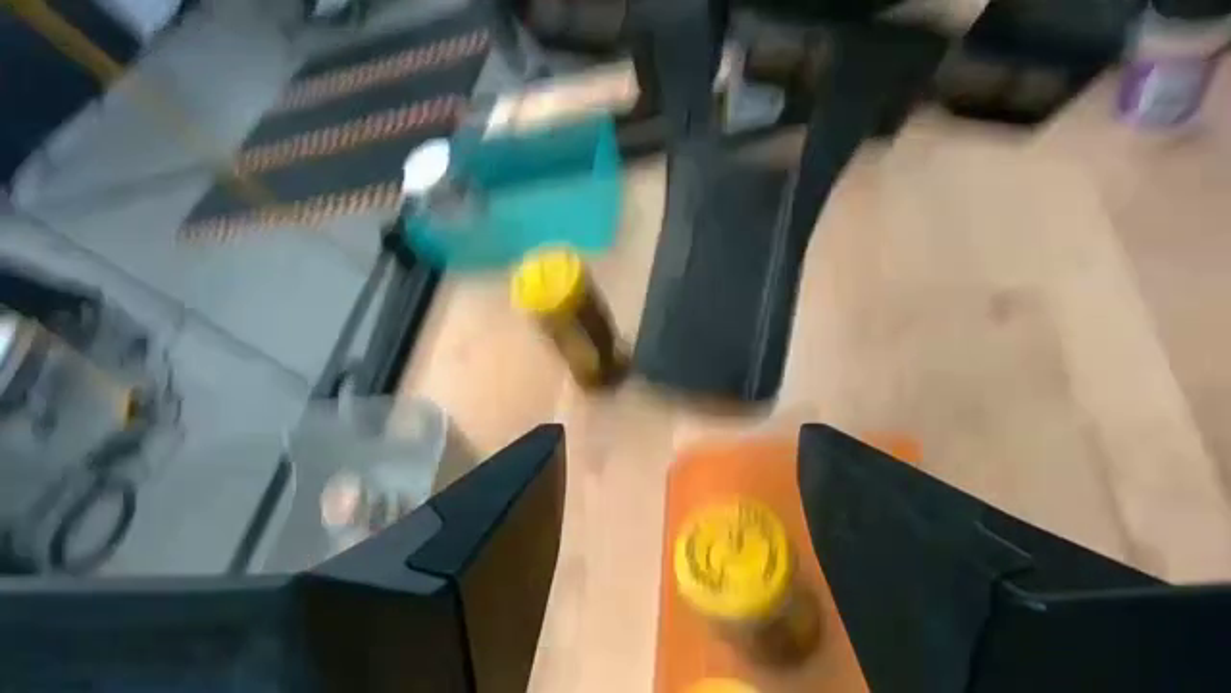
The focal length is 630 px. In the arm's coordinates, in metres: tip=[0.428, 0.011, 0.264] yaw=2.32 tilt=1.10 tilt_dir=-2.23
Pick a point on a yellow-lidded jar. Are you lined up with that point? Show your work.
Yellow-lidded jar: pixel (731, 559)
Spot straight below the gripper: below the picture
Gap right in the picture: about -0.014 m
Gap up in the picture: about 0.045 m
Picture right, in the arm's axes = (cos(yaw), sin(yaw)) = (cos(2.32), sin(2.32)) = (-0.681, 0.732)
Picture up, in the arm's axes = (-sin(yaw), cos(yaw)) = (-0.732, -0.681)
Move = gap right * picture right + gap up * picture up = -0.014 * (-0.681, 0.732) + 0.045 * (-0.732, -0.681) = (-0.023, -0.041) m
Goal = tip + move = (0.428, 0.011) + (-0.023, -0.041) = (0.405, -0.030) m
Distance to move = sqrt((-0.023)^2 + (-0.041)^2) = 0.047 m
Lined up (within 0.02 m)? 0.047 >= 0.02, so no
